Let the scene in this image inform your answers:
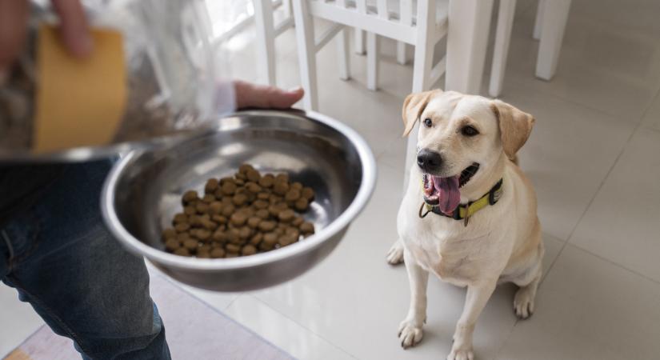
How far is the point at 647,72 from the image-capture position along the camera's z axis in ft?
7.86

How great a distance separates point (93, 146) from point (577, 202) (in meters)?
1.69

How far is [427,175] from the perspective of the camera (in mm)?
1391

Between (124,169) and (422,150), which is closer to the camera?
(124,169)

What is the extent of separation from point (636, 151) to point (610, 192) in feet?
0.71

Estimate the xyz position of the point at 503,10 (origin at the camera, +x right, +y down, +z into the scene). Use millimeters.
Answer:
(569, -554, 2119)

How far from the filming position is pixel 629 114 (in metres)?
2.24

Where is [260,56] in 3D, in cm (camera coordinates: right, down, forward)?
(-22, -39, 206)

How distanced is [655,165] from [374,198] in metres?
0.90

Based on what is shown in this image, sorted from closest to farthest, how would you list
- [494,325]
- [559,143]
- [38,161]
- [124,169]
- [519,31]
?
[38,161], [124,169], [494,325], [559,143], [519,31]

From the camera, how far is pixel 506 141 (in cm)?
129

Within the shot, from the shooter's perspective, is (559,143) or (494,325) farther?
(559,143)

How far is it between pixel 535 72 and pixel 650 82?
41cm

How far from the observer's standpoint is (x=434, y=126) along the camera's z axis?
1.36 m

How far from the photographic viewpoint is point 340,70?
2.46 metres

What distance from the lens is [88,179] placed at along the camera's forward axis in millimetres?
974

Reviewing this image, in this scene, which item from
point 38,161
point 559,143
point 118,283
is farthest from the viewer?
point 559,143

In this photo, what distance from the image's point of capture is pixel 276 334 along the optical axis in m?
1.70

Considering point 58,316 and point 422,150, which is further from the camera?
point 422,150

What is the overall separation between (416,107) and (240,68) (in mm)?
1280

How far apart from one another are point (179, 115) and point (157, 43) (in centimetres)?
7

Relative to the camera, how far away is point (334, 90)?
7.95ft

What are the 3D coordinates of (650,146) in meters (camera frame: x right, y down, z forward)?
(1.05, -0.11, 2.12)
